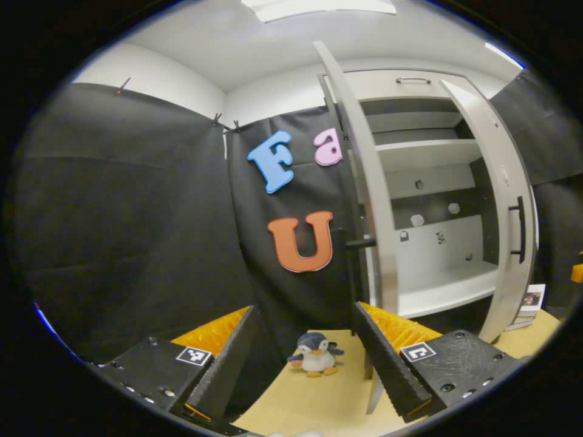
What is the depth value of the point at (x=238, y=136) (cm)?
106.8
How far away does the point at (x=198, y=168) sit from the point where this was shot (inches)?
32.5
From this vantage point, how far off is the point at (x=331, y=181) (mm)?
917
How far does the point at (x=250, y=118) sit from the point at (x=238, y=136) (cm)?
28.5
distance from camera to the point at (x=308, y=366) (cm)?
46.8
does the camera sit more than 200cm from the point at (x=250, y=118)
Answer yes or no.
No.
